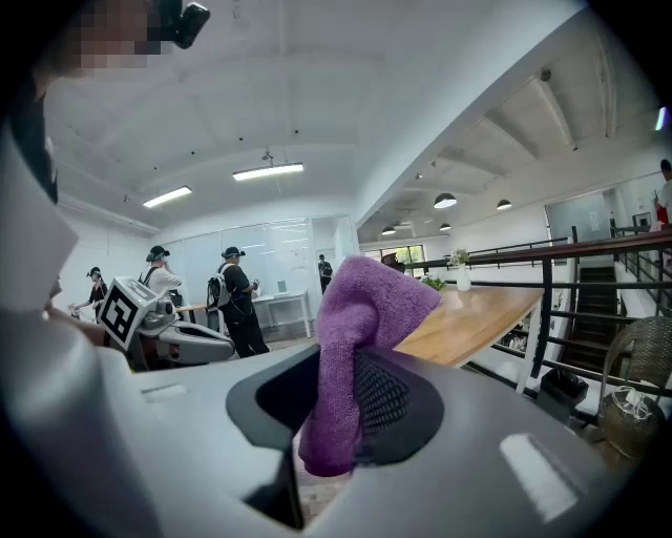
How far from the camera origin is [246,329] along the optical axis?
77.29 inches

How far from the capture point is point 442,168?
12.225 ft

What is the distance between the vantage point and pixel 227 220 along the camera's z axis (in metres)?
3.454

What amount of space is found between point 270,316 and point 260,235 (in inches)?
77.25

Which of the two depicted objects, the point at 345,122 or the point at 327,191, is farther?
the point at 327,191

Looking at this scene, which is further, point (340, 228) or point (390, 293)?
point (340, 228)

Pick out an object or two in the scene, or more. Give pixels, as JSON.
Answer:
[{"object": "purple cloth", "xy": [351, 347]}]

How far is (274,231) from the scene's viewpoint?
3.664 m

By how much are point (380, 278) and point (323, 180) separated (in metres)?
4.421

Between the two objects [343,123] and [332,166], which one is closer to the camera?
[343,123]

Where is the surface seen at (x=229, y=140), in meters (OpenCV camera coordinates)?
(-2.157, -2.494, 2.251)

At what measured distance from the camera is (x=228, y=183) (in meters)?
3.247

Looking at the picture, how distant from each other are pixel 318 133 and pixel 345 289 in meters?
3.701

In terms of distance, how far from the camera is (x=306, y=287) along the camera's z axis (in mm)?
3729

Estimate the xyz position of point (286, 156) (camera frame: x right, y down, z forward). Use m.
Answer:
(-1.146, -2.406, 2.942)

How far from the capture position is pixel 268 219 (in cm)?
363.7

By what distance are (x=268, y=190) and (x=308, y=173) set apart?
3.637ft

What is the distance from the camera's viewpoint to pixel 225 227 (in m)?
3.440
